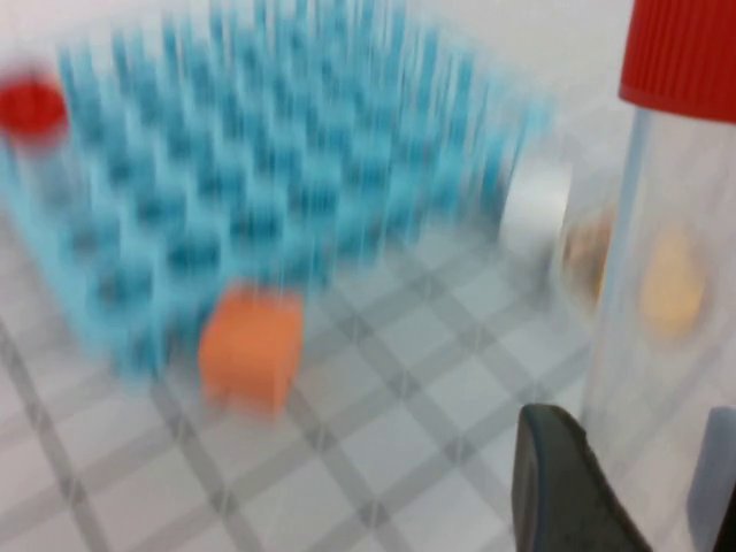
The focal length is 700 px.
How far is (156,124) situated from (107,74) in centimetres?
8.1

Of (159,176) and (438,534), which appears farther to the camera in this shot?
(159,176)

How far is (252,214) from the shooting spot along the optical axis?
371 mm

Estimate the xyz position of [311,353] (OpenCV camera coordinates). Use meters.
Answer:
(-0.033, 0.038, 0.378)

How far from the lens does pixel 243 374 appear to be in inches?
12.37

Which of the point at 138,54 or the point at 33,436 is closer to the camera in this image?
the point at 33,436

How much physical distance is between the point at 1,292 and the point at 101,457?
0.430 feet

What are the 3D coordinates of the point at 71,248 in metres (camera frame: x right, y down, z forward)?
(-0.143, -0.016, 0.337)

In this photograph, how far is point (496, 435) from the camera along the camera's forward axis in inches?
13.78

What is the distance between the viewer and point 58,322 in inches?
14.97

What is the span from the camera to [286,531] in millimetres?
303

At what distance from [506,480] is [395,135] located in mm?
221

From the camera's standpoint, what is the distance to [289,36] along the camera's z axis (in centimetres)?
54.5

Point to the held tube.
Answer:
(656,276)

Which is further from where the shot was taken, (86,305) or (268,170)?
(268,170)

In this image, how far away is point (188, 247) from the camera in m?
0.348

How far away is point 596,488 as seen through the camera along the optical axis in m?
0.088

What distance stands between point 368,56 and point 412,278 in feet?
0.647
